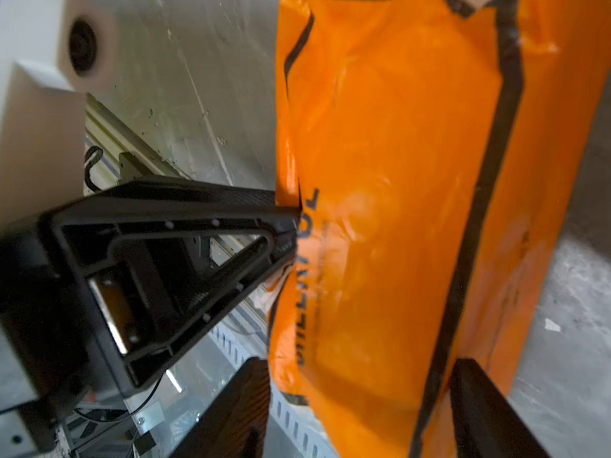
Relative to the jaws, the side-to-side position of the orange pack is 0.019 m to the right.
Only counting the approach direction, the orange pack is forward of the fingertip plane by 0.016 m.
